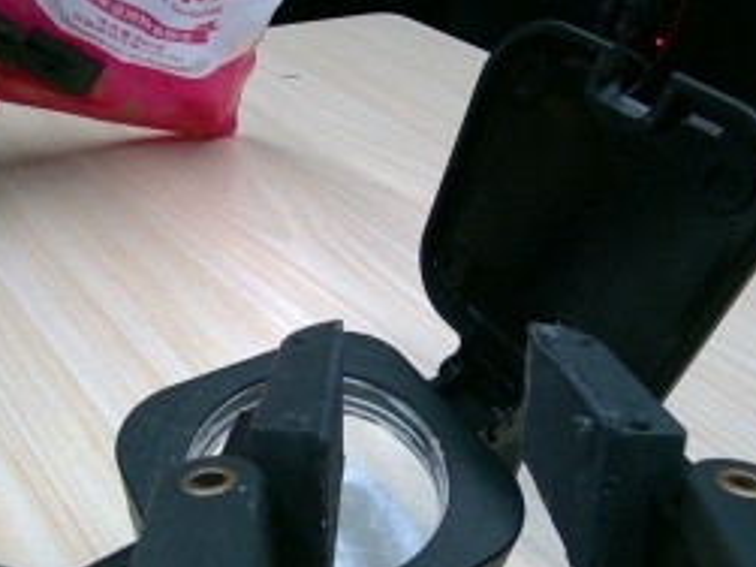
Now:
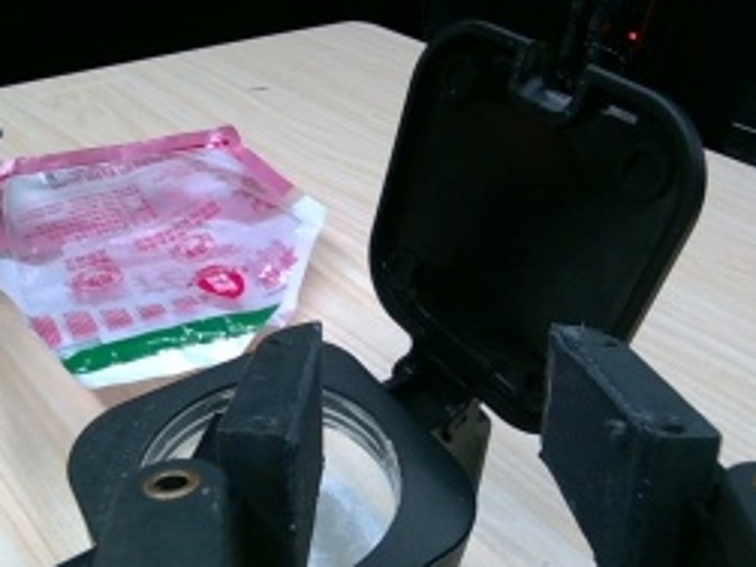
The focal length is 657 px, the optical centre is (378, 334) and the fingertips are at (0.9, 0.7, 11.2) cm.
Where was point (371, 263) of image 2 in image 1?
[423, 260]
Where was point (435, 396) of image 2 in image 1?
[481, 397]
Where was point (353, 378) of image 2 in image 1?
[400, 375]
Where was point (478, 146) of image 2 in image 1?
[546, 148]
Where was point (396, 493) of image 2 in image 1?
[441, 492]
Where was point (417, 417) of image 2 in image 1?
[463, 418]
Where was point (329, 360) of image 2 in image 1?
[373, 355]
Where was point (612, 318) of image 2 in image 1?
[677, 329]
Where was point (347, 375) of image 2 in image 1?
[394, 371]
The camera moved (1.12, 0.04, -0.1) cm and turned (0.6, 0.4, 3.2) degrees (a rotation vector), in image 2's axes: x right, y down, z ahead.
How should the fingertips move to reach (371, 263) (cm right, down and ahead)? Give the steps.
Same point in image 1: (423, 260)
Lens distortion: small
With the camera's turn undone = (423, 260) rotated by (-0.6, -0.4, -3.2) degrees = (414, 265)
Parallax in x = 414 - 371 = 43 px
Pixels from centre = 414 - 378 = 36 px
Depth = (focal length * move right - pixels from centre * move ahead) / parallax = (657 * 1.12 - 36 * (-0.1)) / 43 = (735.84 - (-3.6)) / 43 = 739.44 / 43 = 17.2 cm
Right of the camera = (x - centre x) * depth / focal length = (371 - 378) * 17.2 / 657 = -0.2 cm
Down from the camera = (y - centre y) * depth / focal length = (263 - 334) * 17.2 / 657 = -1.9 cm
Offset = (right, down, depth) - fingertips = (-0.2, -1.9, 17.2) - (0.9, 0.7, 11.2) = (-1.1, -2.6, 6.0) cm
Between the fingers? no
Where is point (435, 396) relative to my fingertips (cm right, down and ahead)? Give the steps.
Same point in image 1: (481, 397)
Lens distortion: small
With the camera's turn undone = (481, 397) rotated by (-0.6, -0.4, -3.2) degrees = (480, 398)
Parallax in x = 480 - 435 = 45 px
Pixels from centre = 480 - 378 = 102 px
Depth = (focal length * move right - pixels from centre * move ahead) / parallax = (657 * 1.12 - 102 * (-0.1)) / 45 = (735.84 - (-10.2)) / 45 = 746.04 / 45 = 16.6 cm
Right of the camera = (x - centre x) * depth / focal length = (435 - 378) * 16.6 / 657 = 1.4 cm
Down from the camera = (y - centre y) * depth / focal length = (396 - 334) * 16.6 / 657 = 1.6 cm
Offset = (right, down, depth) - fingertips = (1.4, 1.6, 16.6) - (0.9, 0.7, 11.2) = (0.5, 0.9, 5.4) cm
Between the fingers? no
